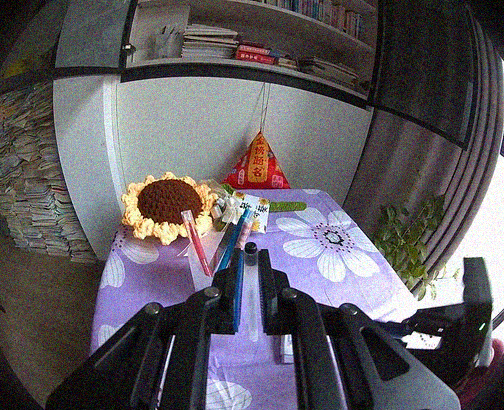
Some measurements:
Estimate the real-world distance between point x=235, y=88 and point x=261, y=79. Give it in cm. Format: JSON {"value_cm": 10.3}
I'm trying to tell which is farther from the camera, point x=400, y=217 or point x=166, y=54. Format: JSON {"value": "point x=400, y=217"}
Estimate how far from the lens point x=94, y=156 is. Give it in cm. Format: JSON {"value_cm": 46.3}
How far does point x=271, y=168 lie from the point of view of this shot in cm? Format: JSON {"value_cm": 59.4}
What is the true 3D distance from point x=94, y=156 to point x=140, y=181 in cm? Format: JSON {"value_cm": 21.3}
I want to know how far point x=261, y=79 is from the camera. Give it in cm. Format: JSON {"value_cm": 56.5}
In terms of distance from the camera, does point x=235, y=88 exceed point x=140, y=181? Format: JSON {"value": false}
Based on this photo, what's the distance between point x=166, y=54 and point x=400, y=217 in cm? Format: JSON {"value_cm": 100.5}
